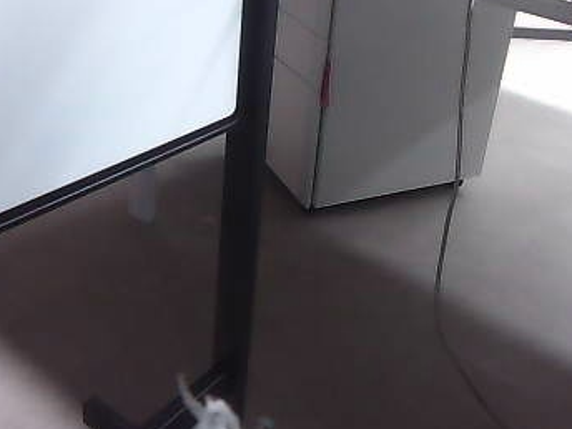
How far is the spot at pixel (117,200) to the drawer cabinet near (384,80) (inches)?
~29 in
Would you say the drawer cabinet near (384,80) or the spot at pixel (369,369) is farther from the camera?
The drawer cabinet near (384,80) is farther.
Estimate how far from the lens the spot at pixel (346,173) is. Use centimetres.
Somewhere near 185 cm.
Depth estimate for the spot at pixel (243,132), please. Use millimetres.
I'd estimate 770 mm.
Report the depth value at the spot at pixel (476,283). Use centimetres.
Looks like 170 cm.
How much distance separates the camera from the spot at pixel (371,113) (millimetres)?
1786 mm or so.
